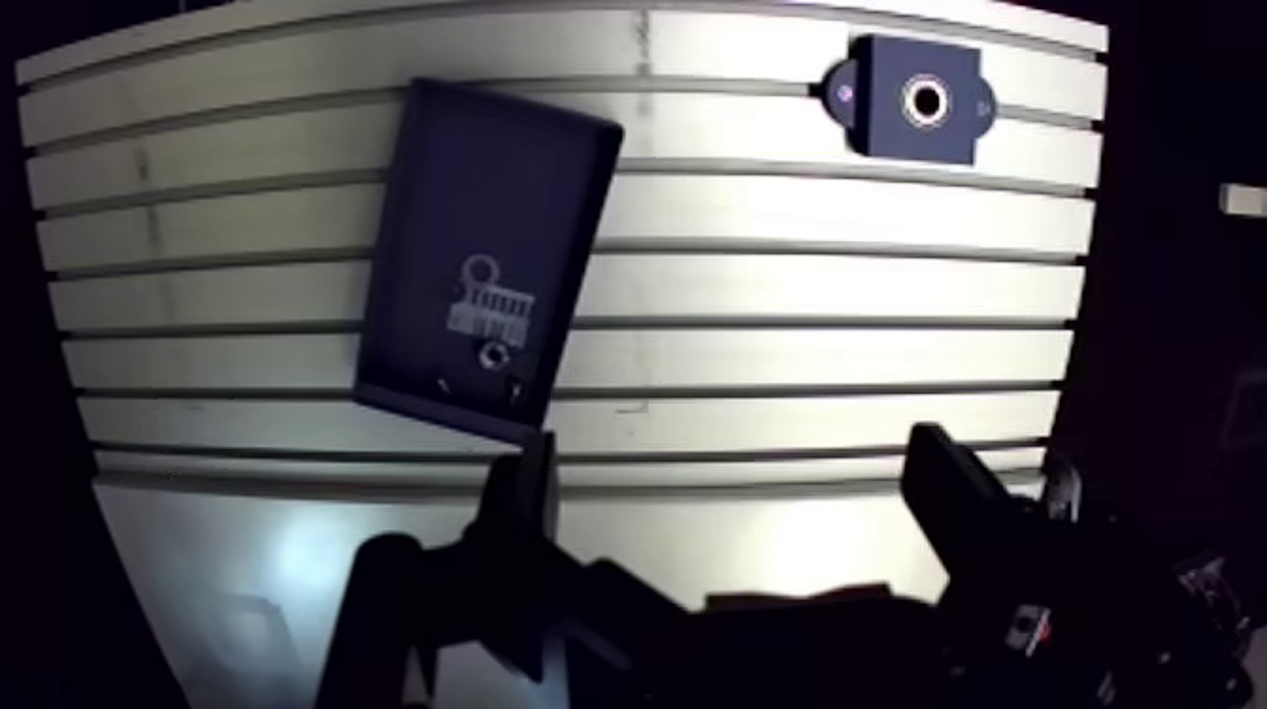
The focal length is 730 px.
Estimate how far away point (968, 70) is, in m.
0.37
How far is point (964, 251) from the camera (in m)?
0.45
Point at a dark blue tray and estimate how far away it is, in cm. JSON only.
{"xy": [515, 176], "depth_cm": 42.2}
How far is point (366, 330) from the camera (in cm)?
43.5
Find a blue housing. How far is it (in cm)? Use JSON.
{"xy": [913, 106], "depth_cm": 38.4}
